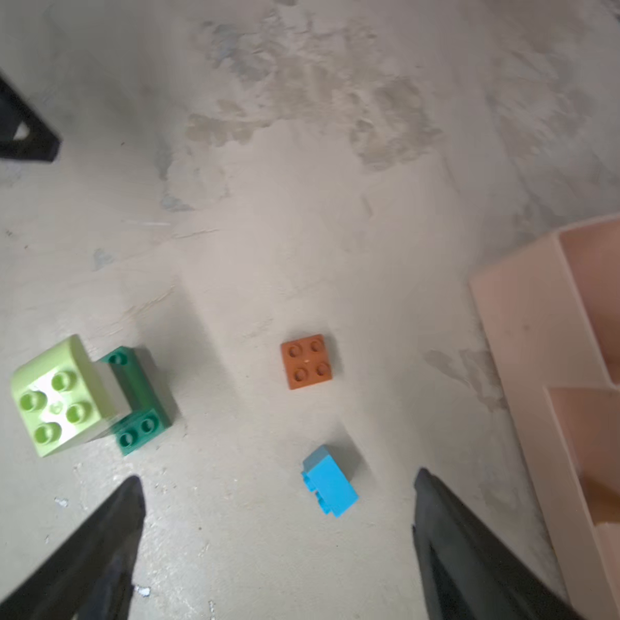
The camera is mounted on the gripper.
Q1. can u tell if the mid-blue brick is left or right of gripper
Tell me briefly.
A1. Right, judging by the image.

Q2. What advance is still needed to bring the fingertips level with the mid-blue brick, in millimeters? Tell me briefly.
A2. Roughly 91 millimeters ahead of the tips.

